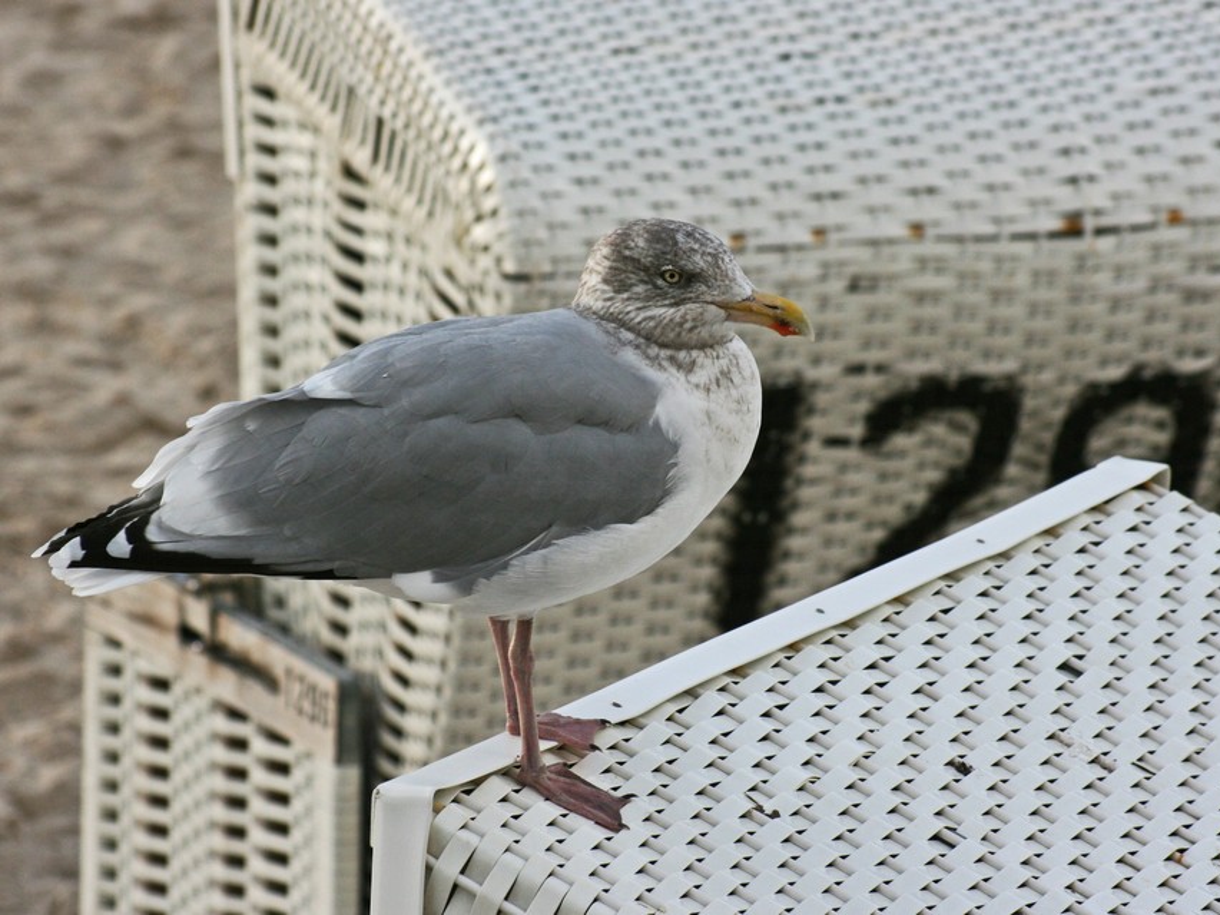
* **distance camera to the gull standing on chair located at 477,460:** 183 centimetres.
